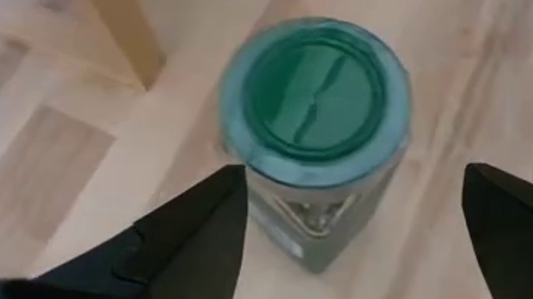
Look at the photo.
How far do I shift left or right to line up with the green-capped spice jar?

Left 0.7 cm.

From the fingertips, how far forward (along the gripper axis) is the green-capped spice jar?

1.3 cm.

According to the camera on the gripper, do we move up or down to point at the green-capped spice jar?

Up.

